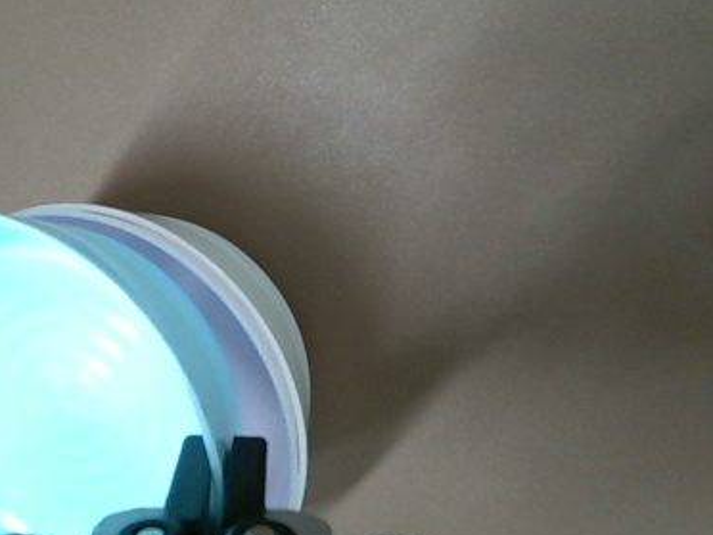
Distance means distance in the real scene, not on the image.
Give me the direct distance from point (135, 434) to point (368, 351). -> 7.0 centimeters.
Checking: how far is point (71, 37) from point (583, 181)? -> 15.7 centimeters.
Checking: how far is point (119, 465) from my camera right now? -> 20.2 centimeters.
How far off is point (347, 110) from whoever took this picture? -> 20.7 centimeters.
